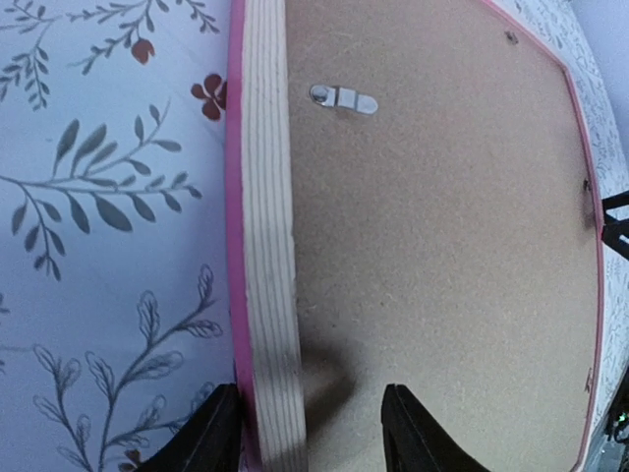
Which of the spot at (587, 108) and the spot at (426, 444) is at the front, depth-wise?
the spot at (426, 444)
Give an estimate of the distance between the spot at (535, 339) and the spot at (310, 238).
170 mm
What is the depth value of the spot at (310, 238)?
110 mm
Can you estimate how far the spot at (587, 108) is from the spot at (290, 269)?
458 mm
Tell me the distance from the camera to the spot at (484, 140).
161 mm
